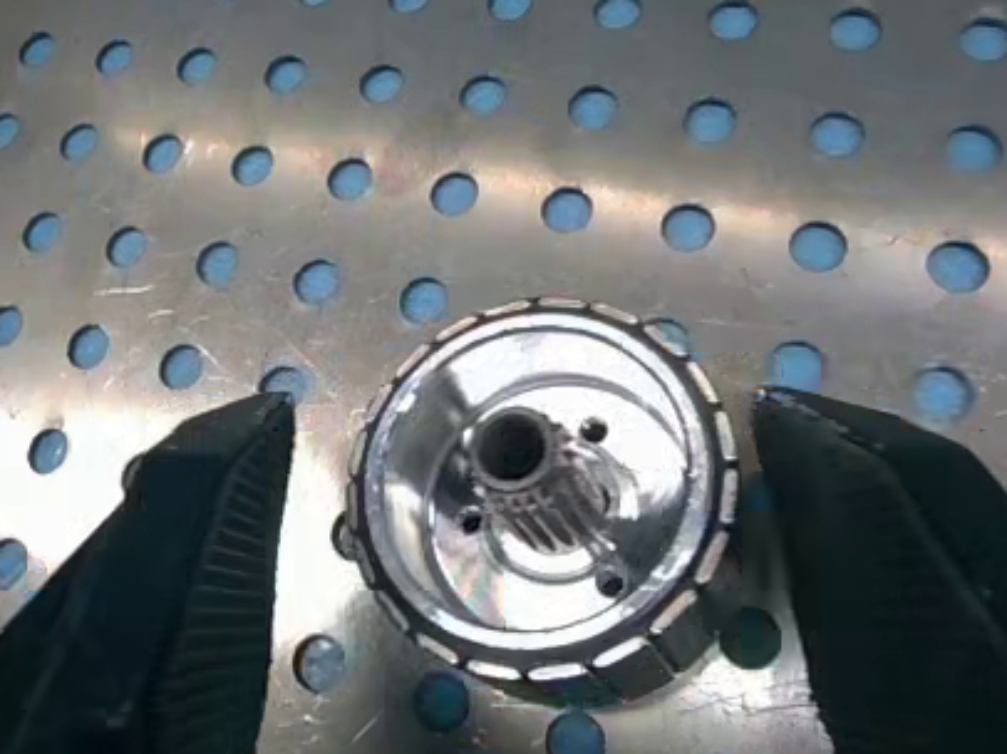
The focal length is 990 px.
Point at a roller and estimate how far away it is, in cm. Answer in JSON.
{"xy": [539, 517], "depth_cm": 9.9}
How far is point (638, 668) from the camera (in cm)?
9.9
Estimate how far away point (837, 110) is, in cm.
13.1
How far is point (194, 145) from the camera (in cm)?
15.6
